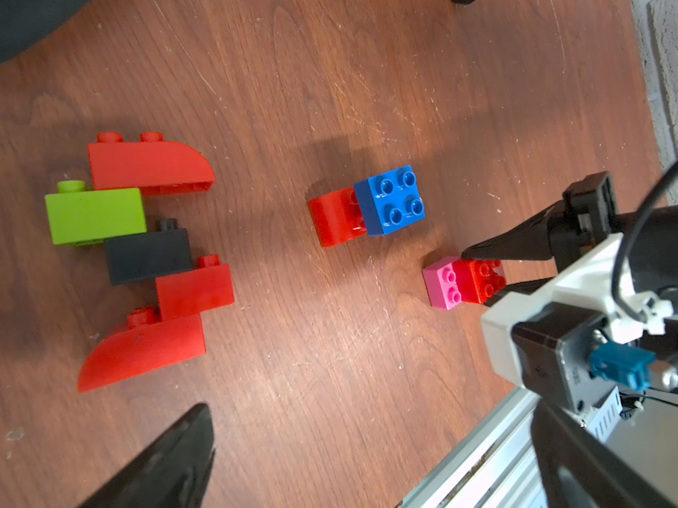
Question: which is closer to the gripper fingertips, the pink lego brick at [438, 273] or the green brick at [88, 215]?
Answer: The green brick

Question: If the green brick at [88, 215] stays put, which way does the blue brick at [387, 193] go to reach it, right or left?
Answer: Left

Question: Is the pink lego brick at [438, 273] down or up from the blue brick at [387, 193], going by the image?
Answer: Down

